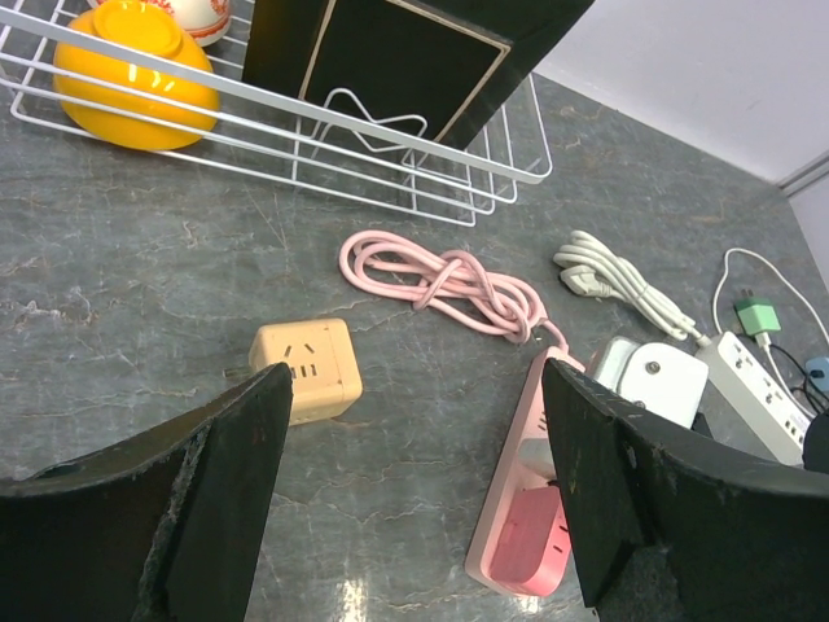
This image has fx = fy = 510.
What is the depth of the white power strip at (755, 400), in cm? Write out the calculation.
Actual size: about 5.6 cm
Opposite edges: (739, 415), (777, 383)
Size in the image = sqrt((777 - 739)^2 + (415 - 383)^2) = 50 px
Distance from the camera = focal length * actual size / size in the image = 510 * 5.6 / 50 = 57.1 cm
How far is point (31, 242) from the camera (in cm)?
32.8
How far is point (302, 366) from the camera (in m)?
0.311
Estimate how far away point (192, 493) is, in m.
0.086
